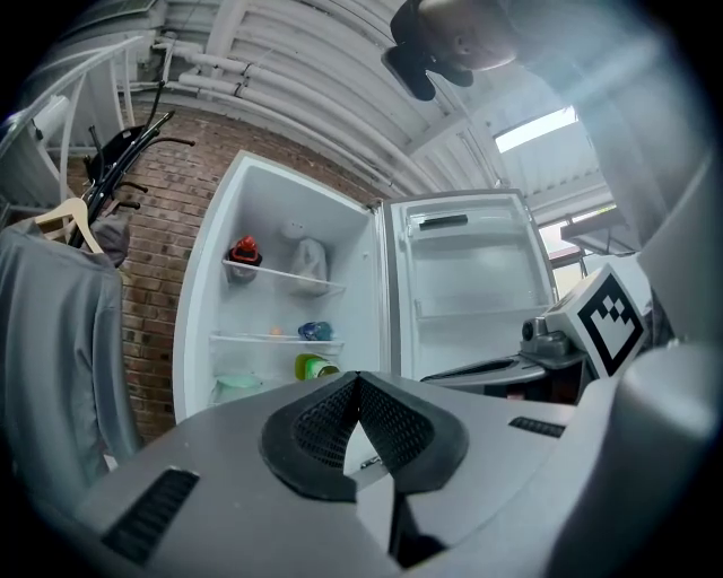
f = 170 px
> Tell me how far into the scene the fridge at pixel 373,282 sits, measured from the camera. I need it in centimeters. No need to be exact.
52 cm.
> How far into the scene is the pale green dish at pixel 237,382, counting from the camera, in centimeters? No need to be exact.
45 cm.
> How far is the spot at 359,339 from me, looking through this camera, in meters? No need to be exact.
0.53 m.
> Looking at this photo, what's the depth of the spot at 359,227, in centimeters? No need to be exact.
61 cm.
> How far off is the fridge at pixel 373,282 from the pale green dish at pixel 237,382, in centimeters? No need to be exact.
56 cm.
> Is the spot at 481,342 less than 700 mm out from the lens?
Yes.
